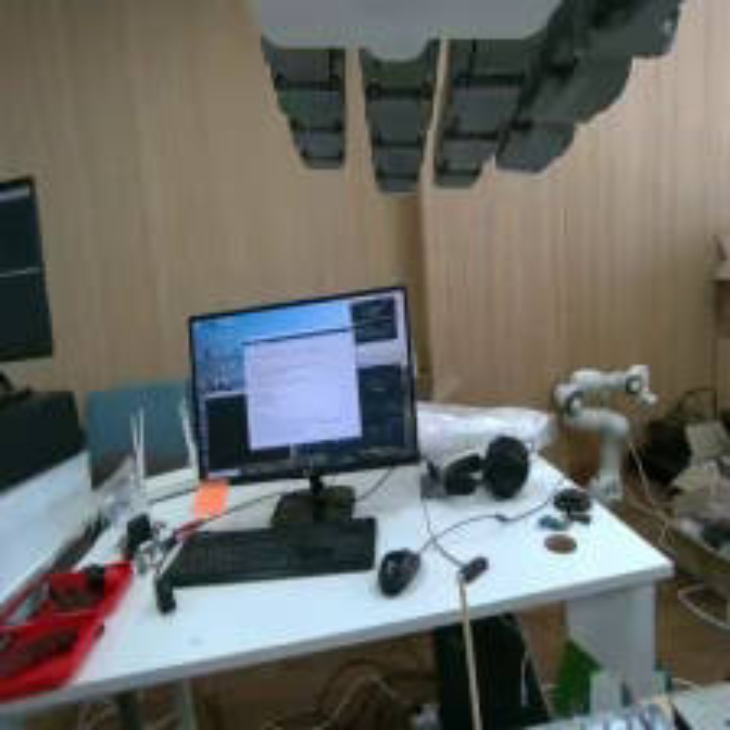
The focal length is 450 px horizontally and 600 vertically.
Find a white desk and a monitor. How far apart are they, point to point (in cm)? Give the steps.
White desk: pixel (513, 568), depth: about 81.3 cm
Monitor: pixel (304, 389), depth: about 108.1 cm
Difference across the image: about 48.1 cm
Depth difference = 108.1 - 81.3 = 26.8 cm
Distance = sqrt(difference across the image^2 + depth difference^2) = sqrt(48.1^2 + 26.8^2) = 55.1 cm
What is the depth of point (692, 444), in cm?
234.4
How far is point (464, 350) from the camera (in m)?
2.633
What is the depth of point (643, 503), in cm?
261.1
